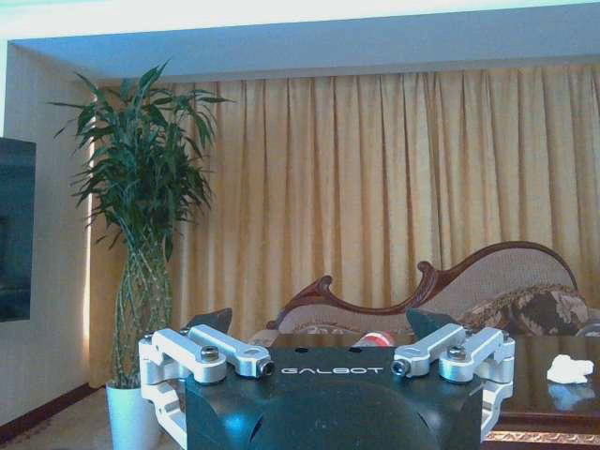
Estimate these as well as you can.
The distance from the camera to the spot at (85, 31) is 210 centimetres.
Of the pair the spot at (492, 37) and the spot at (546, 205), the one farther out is the spot at (546, 205).
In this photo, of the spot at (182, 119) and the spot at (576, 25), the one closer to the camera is the spot at (576, 25).
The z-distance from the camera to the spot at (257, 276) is 269 centimetres.
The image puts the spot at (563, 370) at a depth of 57 centimetres.
